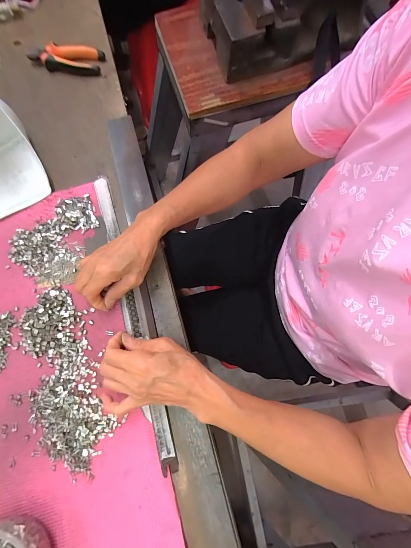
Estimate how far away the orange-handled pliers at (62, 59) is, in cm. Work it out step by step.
Opposite edges: (28, 53), (104, 62)
Real size across the view ≈ 15.1 cm
Size in the image = √((104 − 28)² + (62 − 53)²) = 77 px
Focal length ≈ 250 px
Depth = focal length × real size ÷ size in the image = 250 × 15.1 ÷ 77 = 49.0 cm
